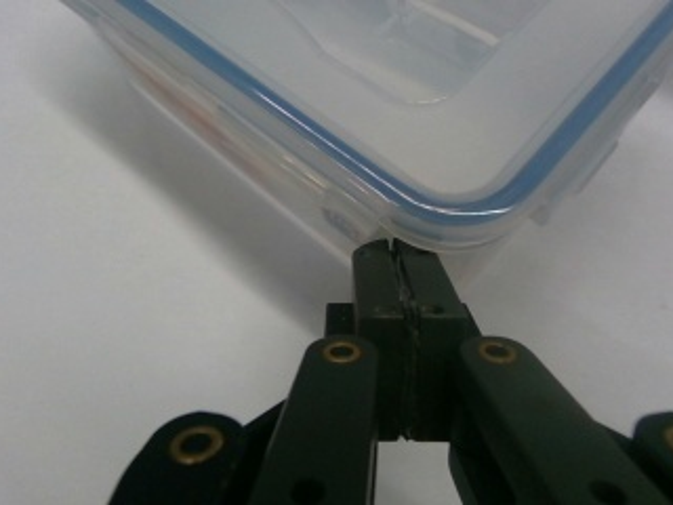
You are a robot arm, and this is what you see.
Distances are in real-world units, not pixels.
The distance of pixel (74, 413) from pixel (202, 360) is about 4.4 centimeters.
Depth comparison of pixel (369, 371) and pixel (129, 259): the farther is pixel (129, 259).
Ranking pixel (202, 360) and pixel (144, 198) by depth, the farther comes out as pixel (144, 198).
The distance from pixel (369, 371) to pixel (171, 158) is 15.1 centimeters.
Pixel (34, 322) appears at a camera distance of 16.4 centimeters.
